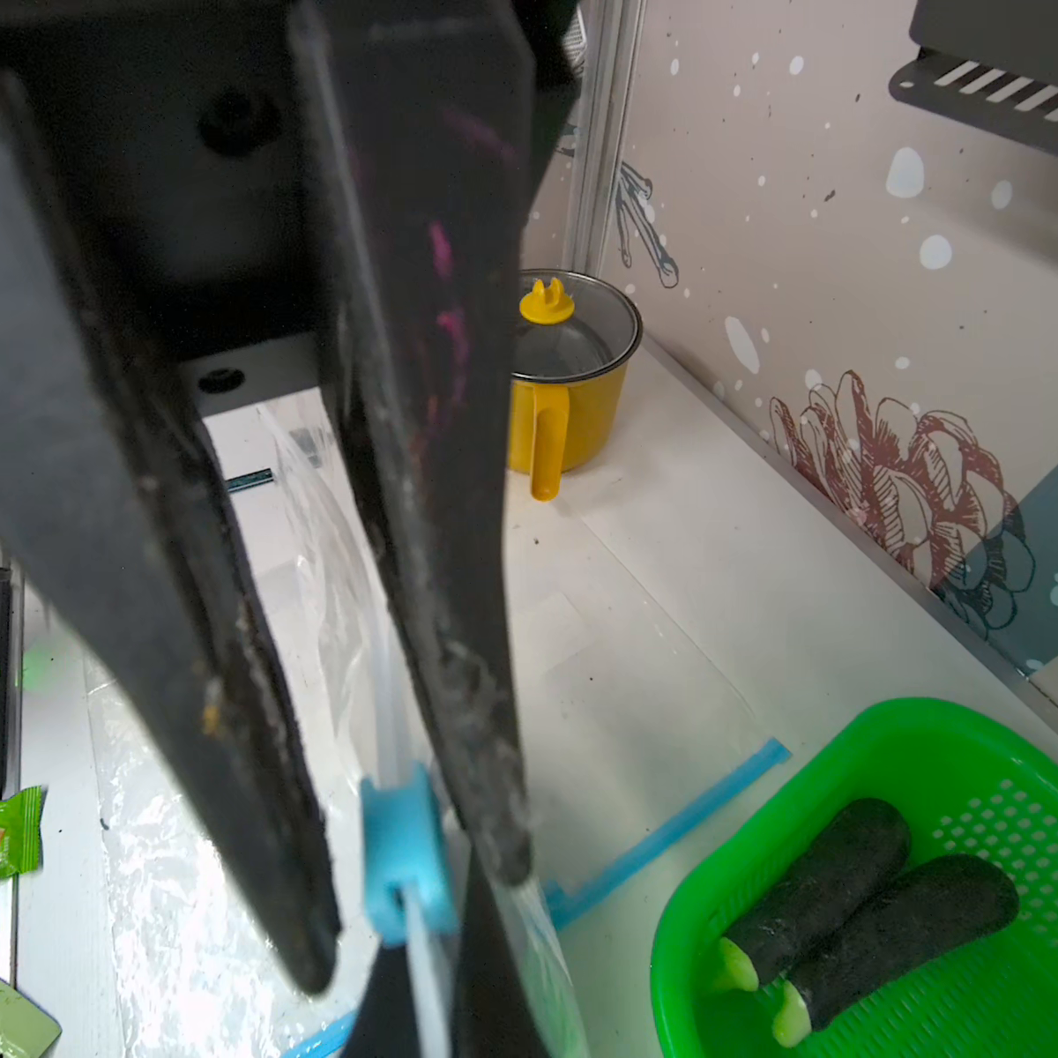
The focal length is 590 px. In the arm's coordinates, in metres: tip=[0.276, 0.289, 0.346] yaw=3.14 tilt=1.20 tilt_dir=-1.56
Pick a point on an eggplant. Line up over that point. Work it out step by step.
Eggplant: pixel (943, 905)
Where the gripper would land: (445, 861)
Gap right in the image ~ 0.277 m
Gap up in the image ~ 0.051 m (as if seen from straight overhead; perspective puts the point's pixel below the landing spot)
Image right, in the arm's axes = (cos(yaw), sin(yaw)) = (cos(3.14), sin(3.14)) = (-1.000, 0.002)
Image up, in the arm's axes = (-sin(yaw), cos(yaw)) = (-0.002, -1.000)
Move = gap right * image right + gap up * image up = 0.277 * (-1.000, 0.002) + 0.051 * (-0.002, -1.000) = (-0.277, -0.050) m
Target = tip + move = (0.276, 0.289) + (-0.277, -0.050) = (-0.001, 0.239) m
Distance to move = sqrt((-0.277)**2 + (-0.050)**2) = 0.281 m
Already lined up (within 0.02 m)? 0.281 >= 0.02, so no
